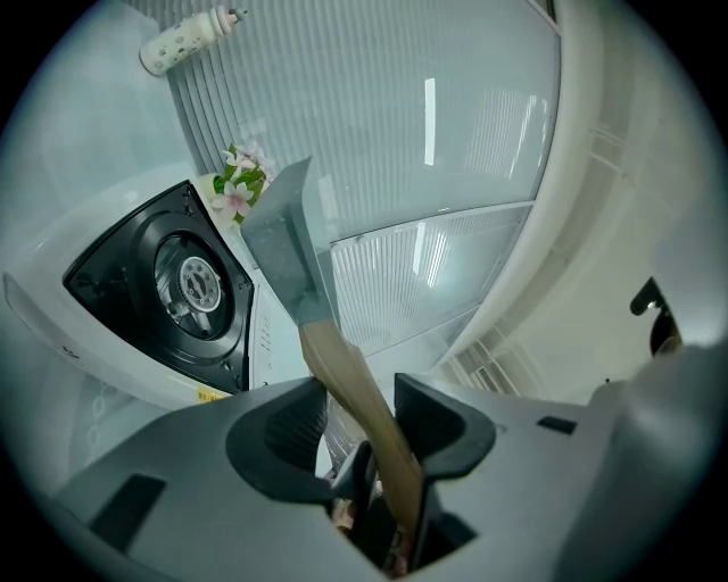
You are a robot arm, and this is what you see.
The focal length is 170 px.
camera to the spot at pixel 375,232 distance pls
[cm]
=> 59.9 cm.
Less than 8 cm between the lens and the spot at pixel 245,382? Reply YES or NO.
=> NO.
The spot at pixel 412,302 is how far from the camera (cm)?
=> 105.5 cm.
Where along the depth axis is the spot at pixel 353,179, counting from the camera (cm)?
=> 45.0 cm.
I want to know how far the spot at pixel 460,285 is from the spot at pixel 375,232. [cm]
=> 87.3 cm.
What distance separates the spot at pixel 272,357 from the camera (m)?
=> 0.277 m.
